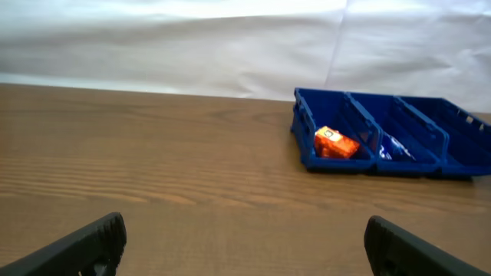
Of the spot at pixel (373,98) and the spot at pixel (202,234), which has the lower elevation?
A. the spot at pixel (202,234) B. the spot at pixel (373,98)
A.
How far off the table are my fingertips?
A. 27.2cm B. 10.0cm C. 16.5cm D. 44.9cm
C.
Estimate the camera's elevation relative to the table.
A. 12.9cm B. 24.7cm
B.
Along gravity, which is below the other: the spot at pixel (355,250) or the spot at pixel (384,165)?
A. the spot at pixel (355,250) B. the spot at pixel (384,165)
A.
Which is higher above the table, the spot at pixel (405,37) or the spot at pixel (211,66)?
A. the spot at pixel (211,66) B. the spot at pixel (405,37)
B.
